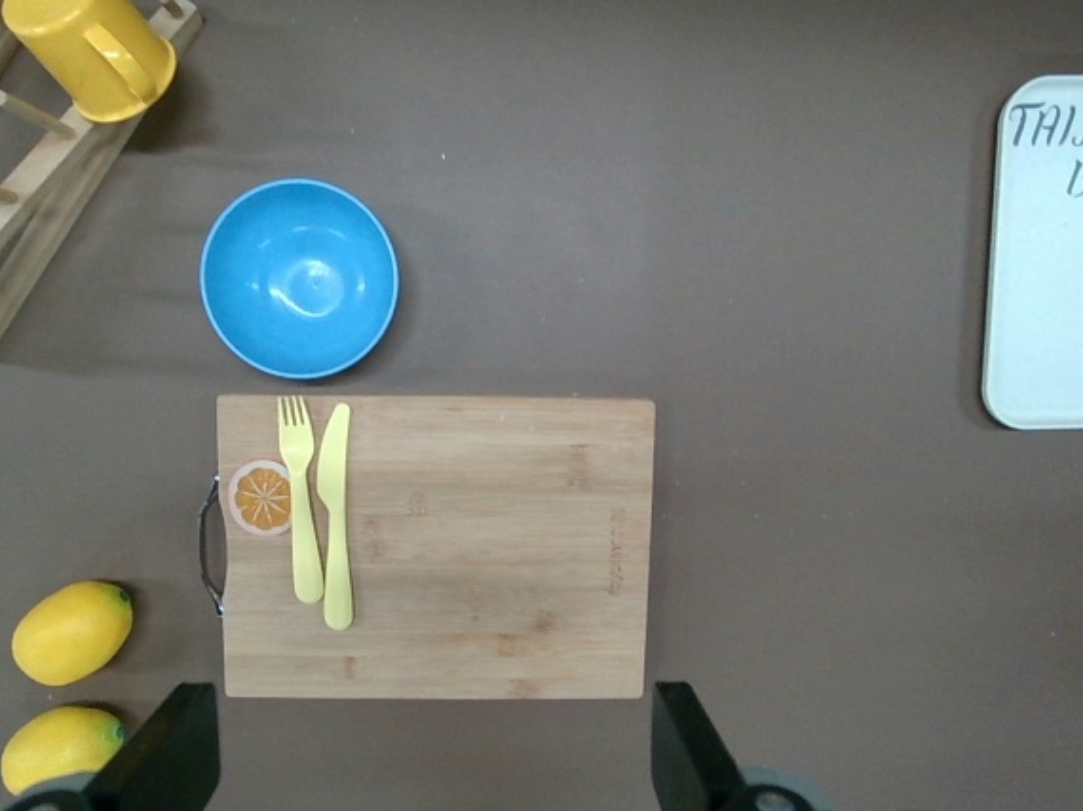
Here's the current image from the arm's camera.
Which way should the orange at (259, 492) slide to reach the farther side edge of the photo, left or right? right
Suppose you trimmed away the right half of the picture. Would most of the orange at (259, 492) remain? yes
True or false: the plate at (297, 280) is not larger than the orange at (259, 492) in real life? false
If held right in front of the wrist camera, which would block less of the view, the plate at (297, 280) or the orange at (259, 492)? the orange
